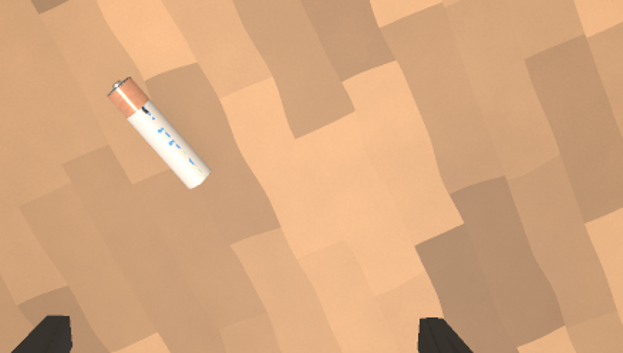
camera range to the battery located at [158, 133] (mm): 240
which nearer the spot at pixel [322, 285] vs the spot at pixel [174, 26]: spot at pixel [174, 26]
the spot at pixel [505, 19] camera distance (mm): 246
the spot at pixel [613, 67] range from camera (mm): 256
